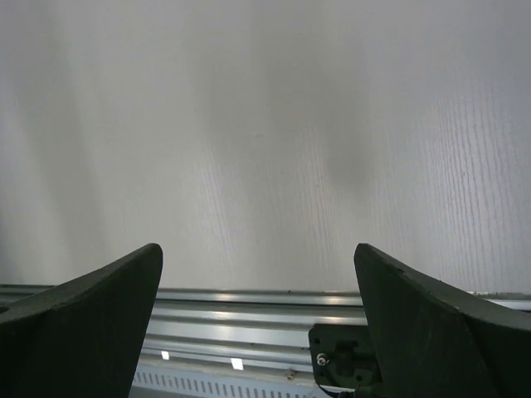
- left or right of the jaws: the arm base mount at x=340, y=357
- right
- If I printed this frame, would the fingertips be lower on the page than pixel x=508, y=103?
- yes
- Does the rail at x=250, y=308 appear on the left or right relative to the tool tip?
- left
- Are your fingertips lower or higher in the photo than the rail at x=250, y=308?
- higher
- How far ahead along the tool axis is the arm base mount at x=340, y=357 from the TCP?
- around 1.5 centimetres
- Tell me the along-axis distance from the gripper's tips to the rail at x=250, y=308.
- around 7.0 centimetres
